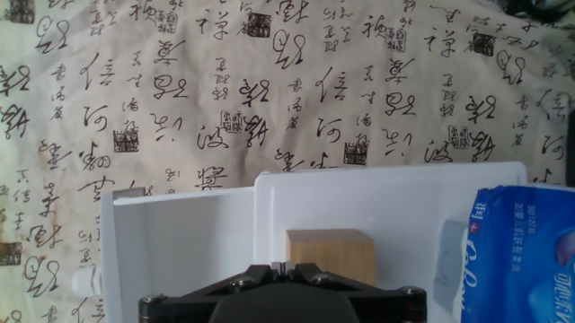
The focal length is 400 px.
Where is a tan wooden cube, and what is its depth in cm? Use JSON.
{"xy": [338, 248], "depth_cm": 28.1}
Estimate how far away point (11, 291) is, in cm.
50.7
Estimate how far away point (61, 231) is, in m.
0.52
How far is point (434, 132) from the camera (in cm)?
54.7
